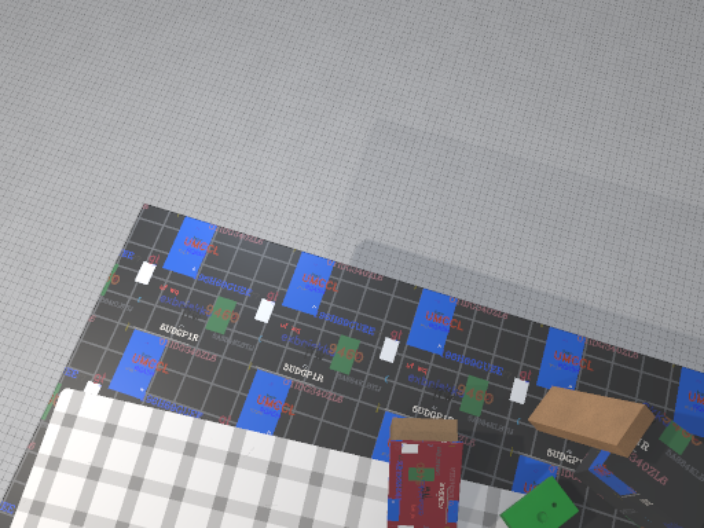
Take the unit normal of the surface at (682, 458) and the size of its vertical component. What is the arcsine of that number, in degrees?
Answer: 90
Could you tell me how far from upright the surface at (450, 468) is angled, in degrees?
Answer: 53
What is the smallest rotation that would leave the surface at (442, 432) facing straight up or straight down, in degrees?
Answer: 0
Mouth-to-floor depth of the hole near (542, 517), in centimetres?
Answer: 0.5
